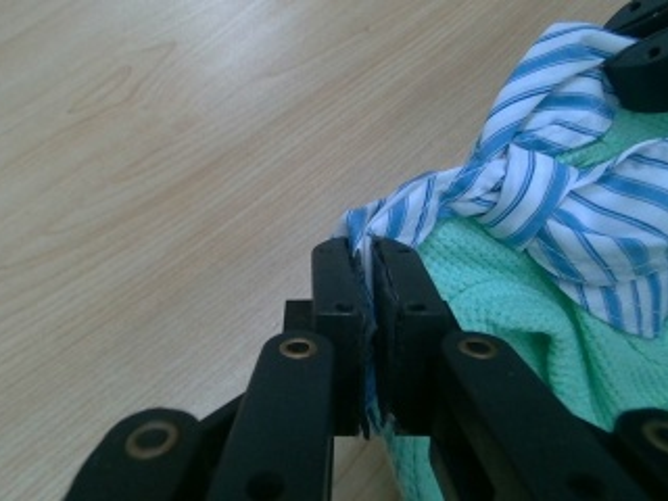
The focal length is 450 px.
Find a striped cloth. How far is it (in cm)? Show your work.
Location: (612, 222)
Edges: (480, 136), (656, 331)
Span in the image = √((656 − 480)² + (331 − 136)²) = 263 px
Real span ≈ 6.4 cm
Depth = focal length × real span / span in the image = 450 × 6.4 / 263 = 11.0 cm
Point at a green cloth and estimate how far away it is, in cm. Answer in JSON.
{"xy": [612, 372], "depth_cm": 10.8}
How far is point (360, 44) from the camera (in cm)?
22.0
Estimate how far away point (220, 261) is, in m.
0.17
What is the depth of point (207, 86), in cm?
21.0
